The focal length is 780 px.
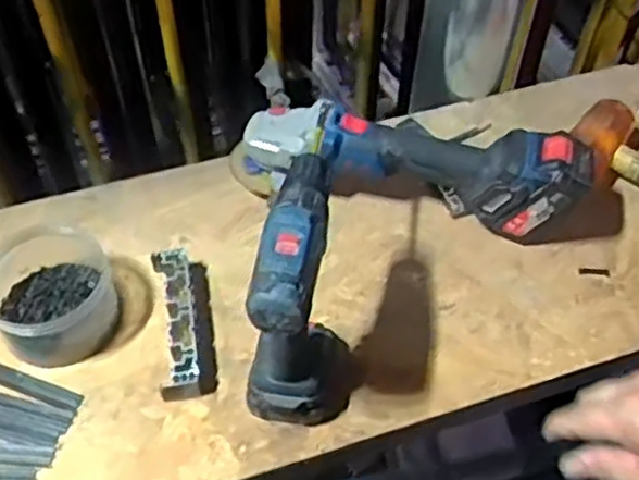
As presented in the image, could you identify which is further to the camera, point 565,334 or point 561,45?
point 561,45

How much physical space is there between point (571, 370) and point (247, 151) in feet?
1.325

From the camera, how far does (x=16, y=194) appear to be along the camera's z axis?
1134 mm

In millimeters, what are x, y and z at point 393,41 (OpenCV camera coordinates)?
(201, -533, 2074)

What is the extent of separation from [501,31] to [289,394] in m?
0.642

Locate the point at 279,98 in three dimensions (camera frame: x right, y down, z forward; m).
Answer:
(-0.057, -0.203, 1.107)

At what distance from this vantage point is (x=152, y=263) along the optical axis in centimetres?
79.2

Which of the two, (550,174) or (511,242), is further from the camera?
(511,242)

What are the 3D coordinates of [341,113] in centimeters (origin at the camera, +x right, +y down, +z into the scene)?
(2.3, -12.9, 79.1)

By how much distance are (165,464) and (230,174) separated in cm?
32.9

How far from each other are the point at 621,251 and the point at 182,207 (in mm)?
479

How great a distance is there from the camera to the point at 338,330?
78.2cm

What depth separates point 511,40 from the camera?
1.128 metres

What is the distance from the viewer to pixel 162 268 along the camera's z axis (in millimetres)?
784

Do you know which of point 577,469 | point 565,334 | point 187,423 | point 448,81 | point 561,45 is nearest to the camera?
point 577,469

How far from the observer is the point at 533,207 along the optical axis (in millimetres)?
788

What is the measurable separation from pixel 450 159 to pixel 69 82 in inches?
21.41

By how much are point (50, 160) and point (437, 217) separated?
2.258 feet

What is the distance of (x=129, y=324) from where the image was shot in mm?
785

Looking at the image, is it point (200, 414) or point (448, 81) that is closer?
point (200, 414)

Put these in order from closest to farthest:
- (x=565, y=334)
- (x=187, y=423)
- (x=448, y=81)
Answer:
(x=187, y=423) < (x=565, y=334) < (x=448, y=81)

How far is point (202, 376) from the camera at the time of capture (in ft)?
2.373

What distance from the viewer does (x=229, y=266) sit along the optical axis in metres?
0.820
